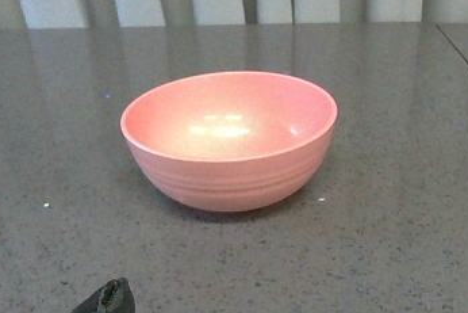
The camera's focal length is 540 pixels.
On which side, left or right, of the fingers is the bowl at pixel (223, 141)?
left
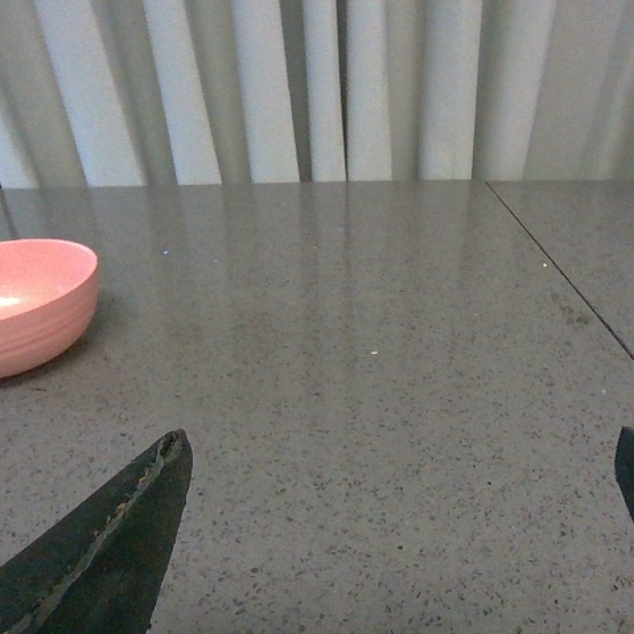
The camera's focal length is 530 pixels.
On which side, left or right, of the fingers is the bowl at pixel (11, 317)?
left
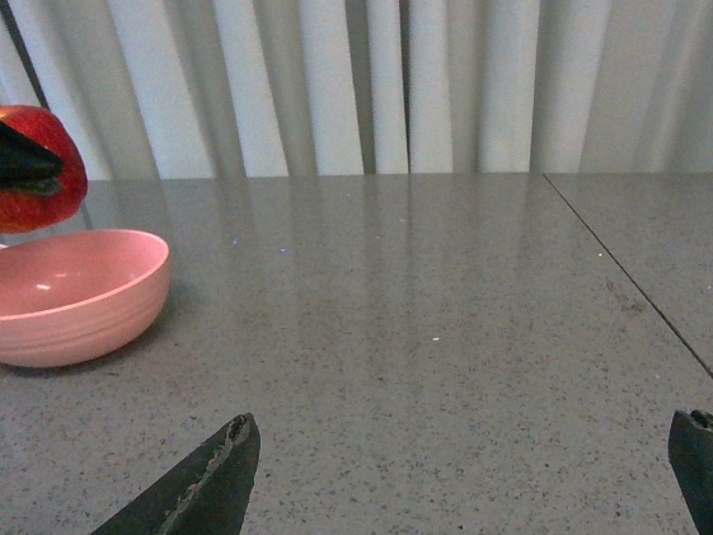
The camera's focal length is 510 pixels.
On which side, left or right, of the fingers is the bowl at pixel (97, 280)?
left
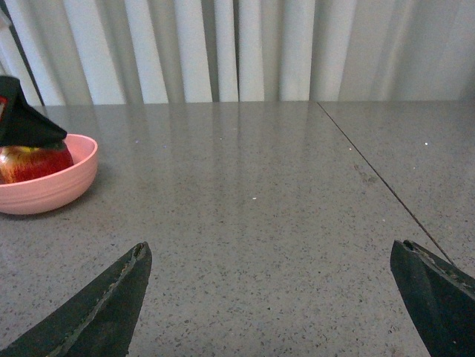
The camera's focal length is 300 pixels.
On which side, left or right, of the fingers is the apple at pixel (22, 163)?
left
